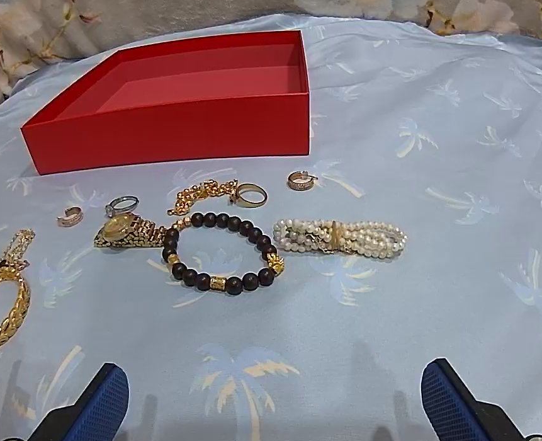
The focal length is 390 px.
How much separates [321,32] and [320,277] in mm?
422

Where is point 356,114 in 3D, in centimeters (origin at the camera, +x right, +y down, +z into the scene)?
(7.8, -9.8, 34.4)

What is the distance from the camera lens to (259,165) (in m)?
0.281

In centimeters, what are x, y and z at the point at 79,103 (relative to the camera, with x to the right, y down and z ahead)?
(-20.4, -12.9, 36.9)

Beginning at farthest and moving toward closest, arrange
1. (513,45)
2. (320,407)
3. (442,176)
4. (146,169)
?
1. (513,45)
2. (146,169)
3. (442,176)
4. (320,407)

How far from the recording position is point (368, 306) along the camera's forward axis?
172 mm

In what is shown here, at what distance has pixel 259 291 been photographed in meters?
0.184

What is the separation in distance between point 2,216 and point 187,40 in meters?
0.314

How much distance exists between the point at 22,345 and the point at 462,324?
0.215 meters

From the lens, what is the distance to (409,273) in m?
0.187

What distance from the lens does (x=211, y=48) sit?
458mm

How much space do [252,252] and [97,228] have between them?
10.6cm

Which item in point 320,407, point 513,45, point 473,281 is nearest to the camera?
point 320,407

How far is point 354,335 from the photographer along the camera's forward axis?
160mm

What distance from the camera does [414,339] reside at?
15.6cm

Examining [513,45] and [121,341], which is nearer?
[121,341]

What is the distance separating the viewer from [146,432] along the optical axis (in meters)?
0.127

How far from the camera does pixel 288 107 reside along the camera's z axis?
266 millimetres

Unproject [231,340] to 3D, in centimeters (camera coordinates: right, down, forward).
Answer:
(-1.7, 5.1, 16.2)

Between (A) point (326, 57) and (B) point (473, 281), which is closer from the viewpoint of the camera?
(B) point (473, 281)

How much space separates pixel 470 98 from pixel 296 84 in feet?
0.619

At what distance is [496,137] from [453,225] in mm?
158

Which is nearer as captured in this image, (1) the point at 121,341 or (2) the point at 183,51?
(1) the point at 121,341
